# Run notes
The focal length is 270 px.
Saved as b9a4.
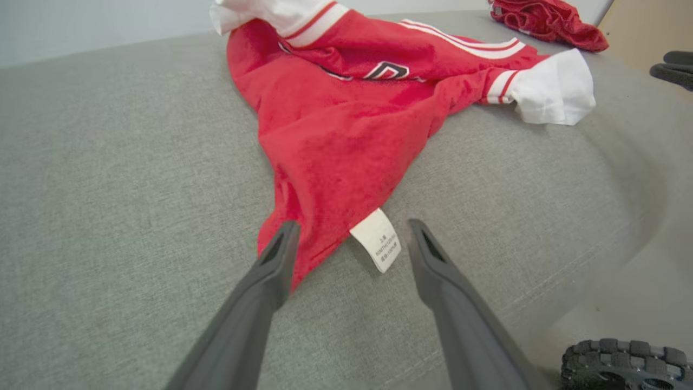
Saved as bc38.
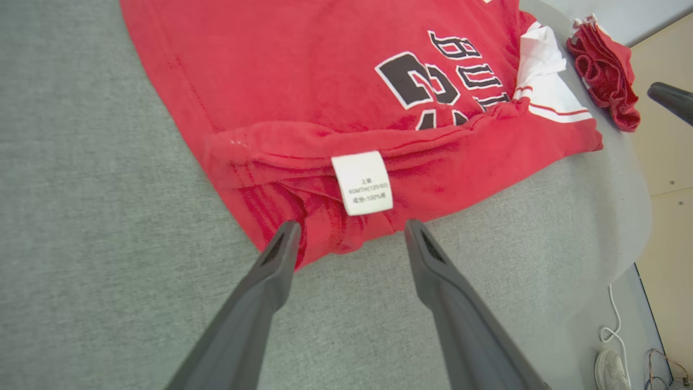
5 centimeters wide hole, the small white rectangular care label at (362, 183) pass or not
Yes

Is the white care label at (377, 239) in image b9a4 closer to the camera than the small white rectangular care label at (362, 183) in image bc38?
No

